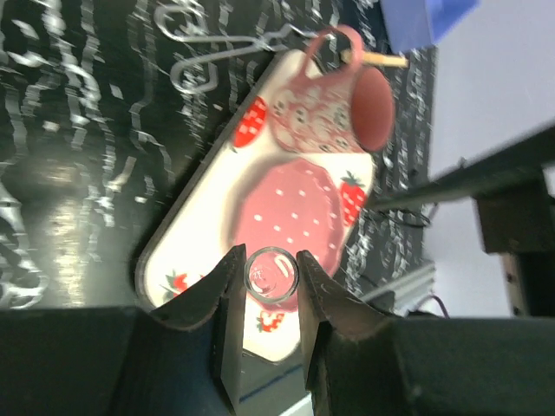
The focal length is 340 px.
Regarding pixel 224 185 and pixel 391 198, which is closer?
pixel 391 198

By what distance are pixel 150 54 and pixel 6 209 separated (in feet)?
0.570

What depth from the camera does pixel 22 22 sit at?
24.0 centimetres

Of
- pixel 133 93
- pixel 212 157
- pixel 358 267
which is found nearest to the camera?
pixel 133 93

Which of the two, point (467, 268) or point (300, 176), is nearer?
point (300, 176)

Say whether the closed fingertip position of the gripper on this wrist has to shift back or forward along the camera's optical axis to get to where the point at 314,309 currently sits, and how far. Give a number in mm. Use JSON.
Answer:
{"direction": "back", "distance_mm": 69}

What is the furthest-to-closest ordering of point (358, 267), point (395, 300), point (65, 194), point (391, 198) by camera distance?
point (395, 300) > point (358, 267) > point (65, 194) > point (391, 198)

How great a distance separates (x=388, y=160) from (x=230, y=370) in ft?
1.932

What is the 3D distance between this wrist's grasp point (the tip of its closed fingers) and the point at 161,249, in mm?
204

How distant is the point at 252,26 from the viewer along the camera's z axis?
0.375 metres

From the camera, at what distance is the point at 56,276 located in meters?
0.273

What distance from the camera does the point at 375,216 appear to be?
60.5cm

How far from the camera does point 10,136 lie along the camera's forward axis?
24.3 cm

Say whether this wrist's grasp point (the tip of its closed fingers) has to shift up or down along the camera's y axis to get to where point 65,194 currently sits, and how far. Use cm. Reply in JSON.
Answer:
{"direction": "up", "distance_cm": 3.3}

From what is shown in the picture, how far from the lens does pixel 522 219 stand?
18.7 centimetres

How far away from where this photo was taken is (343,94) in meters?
0.319

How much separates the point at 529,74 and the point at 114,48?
0.722 metres

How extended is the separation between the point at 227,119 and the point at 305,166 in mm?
118

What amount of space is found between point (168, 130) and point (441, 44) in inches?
25.74

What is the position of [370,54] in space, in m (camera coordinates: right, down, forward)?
(0.141, -0.241, 0.516)

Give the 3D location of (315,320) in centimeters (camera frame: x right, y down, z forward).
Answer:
(0.8, 2.4, 7.5)

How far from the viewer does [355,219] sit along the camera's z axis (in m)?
0.562

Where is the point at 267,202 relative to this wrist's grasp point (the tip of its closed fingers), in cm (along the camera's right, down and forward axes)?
(-1.1, -3.0, 25.5)

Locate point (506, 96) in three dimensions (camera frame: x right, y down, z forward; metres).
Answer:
(0.455, -0.229, 0.667)

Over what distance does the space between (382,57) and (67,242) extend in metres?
0.517

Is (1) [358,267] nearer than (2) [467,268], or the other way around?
(1) [358,267]

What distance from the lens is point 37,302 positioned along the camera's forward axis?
0.874 feet
